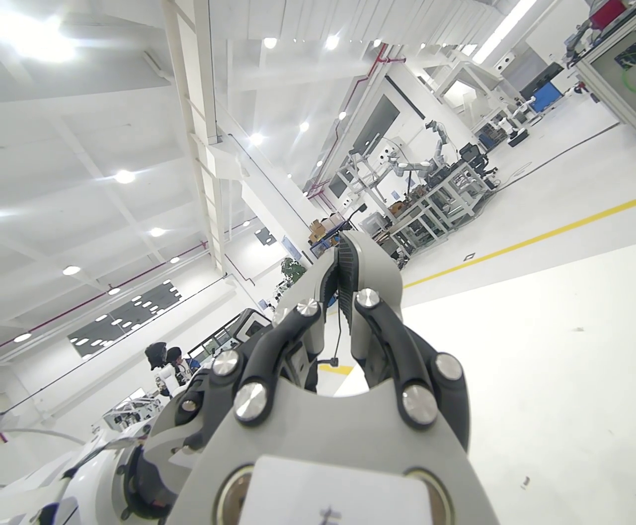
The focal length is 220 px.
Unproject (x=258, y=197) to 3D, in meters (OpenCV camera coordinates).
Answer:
(-2.249, -1.371, 6.293)

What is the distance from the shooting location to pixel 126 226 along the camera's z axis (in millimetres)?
8279

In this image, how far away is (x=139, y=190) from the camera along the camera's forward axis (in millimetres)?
7571

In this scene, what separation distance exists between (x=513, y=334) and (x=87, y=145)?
8955mm

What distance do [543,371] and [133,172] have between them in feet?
31.95

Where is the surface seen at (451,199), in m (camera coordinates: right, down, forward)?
(2.105, -0.850, 4.062)

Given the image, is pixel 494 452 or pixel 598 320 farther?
pixel 598 320

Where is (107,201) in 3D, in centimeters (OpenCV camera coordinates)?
(-739.5, -142.3, 714.3)

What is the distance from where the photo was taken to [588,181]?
2134 mm

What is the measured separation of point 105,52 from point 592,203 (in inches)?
327.72

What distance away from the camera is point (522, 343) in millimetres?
344

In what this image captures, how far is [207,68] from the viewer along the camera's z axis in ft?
15.84

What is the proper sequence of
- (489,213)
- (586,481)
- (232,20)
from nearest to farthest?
(586,481), (489,213), (232,20)

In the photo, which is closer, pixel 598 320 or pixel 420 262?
pixel 598 320

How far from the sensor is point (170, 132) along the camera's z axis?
6775 millimetres

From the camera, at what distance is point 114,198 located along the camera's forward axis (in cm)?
716.2

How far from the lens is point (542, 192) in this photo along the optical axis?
2642mm

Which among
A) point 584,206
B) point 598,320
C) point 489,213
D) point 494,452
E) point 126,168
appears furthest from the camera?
point 126,168

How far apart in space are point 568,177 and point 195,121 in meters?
7.98

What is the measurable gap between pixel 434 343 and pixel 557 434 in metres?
0.27

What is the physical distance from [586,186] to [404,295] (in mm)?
2087

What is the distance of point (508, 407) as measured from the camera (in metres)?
0.28

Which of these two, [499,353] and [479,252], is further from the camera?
[479,252]
